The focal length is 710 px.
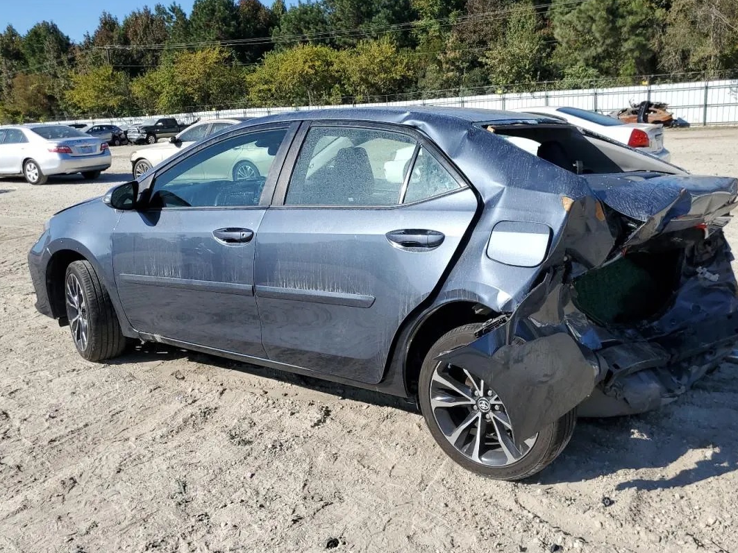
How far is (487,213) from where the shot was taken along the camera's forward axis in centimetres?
314

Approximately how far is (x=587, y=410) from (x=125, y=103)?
7241 centimetres

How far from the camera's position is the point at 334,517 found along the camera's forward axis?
3.03m

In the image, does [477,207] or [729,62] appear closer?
[477,207]

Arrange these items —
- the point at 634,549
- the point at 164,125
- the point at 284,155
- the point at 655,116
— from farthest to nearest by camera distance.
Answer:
the point at 164,125 > the point at 655,116 > the point at 284,155 > the point at 634,549

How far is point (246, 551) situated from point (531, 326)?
1.44 metres

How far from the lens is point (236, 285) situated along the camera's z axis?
3.96 meters

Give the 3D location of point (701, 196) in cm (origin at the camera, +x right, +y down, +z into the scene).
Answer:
(158, -38, 331)

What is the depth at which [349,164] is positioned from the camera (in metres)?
3.73

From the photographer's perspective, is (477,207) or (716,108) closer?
(477,207)

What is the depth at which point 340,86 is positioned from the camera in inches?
2294

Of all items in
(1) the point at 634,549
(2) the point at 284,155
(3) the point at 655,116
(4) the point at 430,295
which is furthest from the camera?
(3) the point at 655,116

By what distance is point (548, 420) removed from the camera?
114 inches

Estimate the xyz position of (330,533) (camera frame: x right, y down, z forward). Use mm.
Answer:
(-158, 1051, 2919)

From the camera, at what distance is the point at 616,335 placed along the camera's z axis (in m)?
3.50

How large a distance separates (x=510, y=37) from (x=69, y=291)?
5334cm

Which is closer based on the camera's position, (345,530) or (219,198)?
(345,530)

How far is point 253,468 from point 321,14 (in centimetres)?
7936

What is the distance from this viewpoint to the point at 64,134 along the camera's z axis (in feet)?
62.0

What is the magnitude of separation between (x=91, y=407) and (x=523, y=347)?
9.04 feet

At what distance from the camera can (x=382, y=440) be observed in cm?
370

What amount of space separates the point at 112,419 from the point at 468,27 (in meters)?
63.4

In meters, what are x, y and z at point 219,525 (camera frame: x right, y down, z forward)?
(-0.63, 1.05, 3.02)
